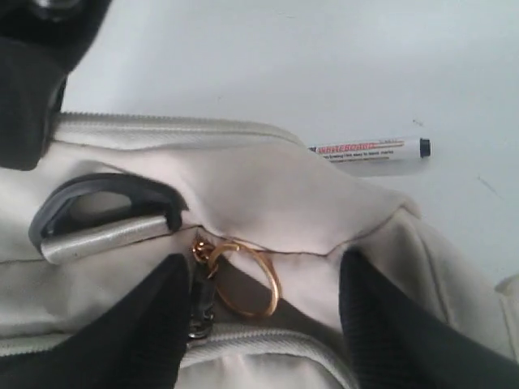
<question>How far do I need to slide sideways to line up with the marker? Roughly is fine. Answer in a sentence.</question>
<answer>Lining my fingers up with the marker takes a sideways move of 9 cm to the right.</answer>
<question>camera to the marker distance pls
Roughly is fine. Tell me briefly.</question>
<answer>The marker lies at roughly 28 cm from the camera.</answer>
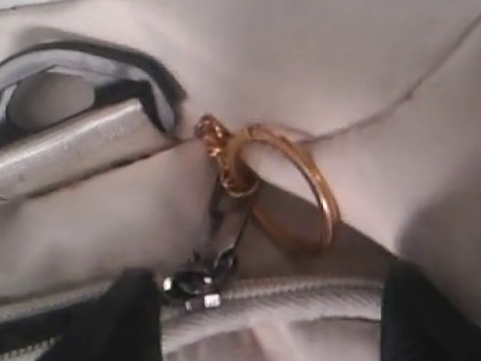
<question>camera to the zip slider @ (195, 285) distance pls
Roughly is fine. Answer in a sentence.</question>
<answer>The zip slider @ (195, 285) lies at roughly 14 cm from the camera.</answer>
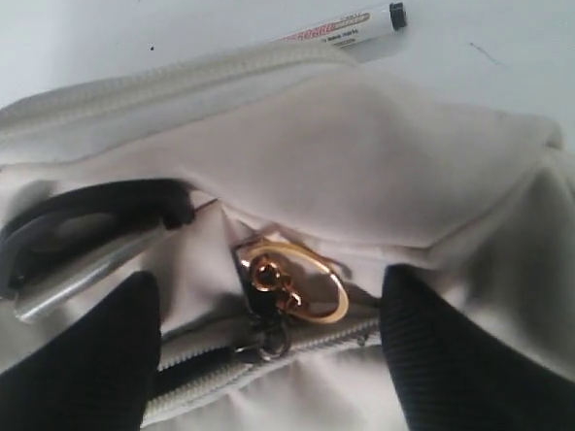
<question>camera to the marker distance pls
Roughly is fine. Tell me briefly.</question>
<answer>The marker lies at roughly 25 cm from the camera.</answer>
